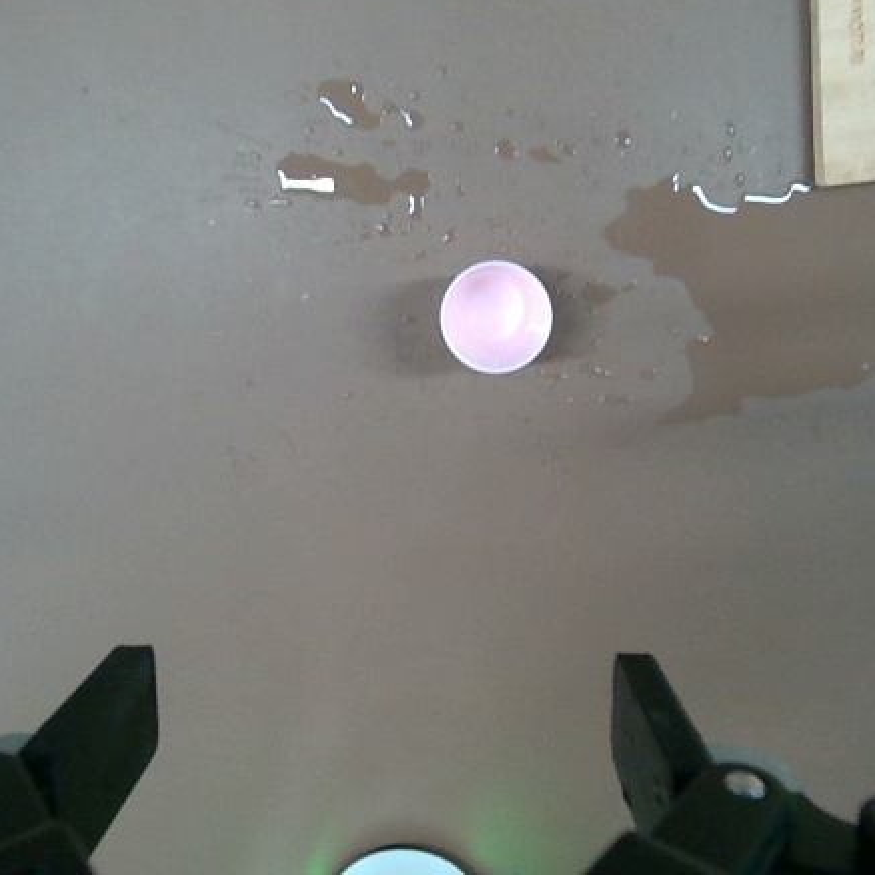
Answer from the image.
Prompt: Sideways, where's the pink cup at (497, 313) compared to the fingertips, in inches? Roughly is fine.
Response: 2 inches right.

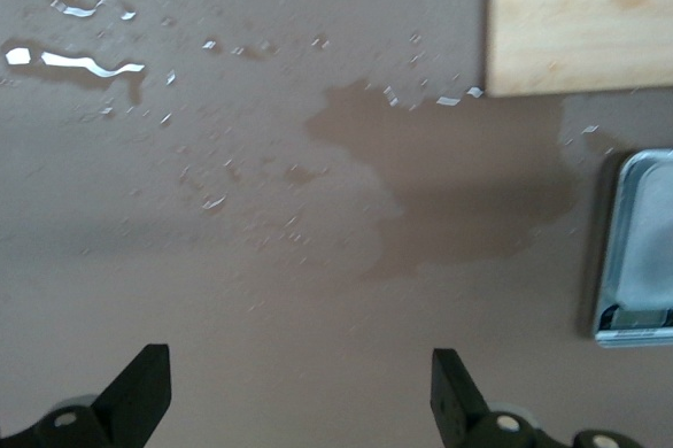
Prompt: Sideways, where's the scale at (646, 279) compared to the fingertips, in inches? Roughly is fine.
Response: 12 inches right.

